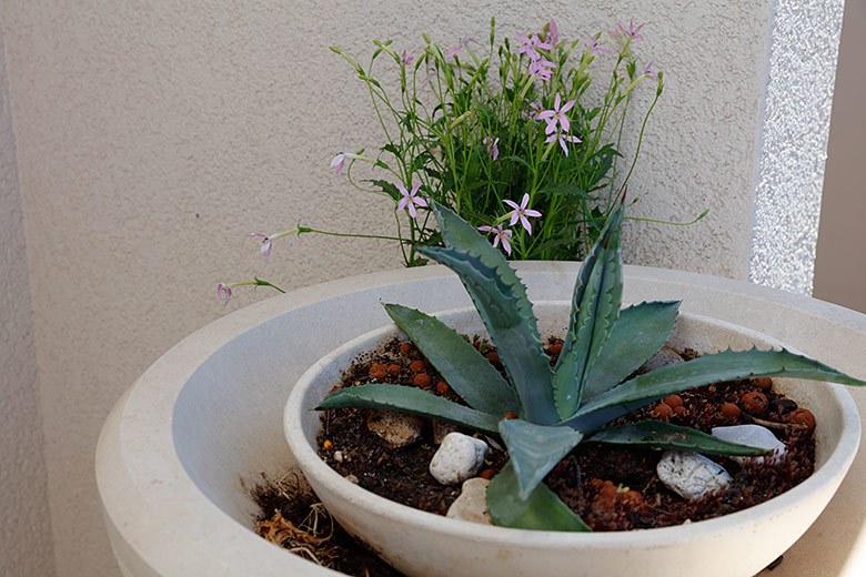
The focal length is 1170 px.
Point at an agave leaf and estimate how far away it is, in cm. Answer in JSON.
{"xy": [591, 314], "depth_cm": 65.9}
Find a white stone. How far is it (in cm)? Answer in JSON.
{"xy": [692, 474], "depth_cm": 63.4}
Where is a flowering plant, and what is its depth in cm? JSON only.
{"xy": [500, 139], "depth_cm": 93.9}
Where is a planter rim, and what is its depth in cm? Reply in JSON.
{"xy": [550, 536], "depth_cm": 55.6}
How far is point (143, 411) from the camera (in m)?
0.67
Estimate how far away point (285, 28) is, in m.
1.14
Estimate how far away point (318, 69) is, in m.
1.14
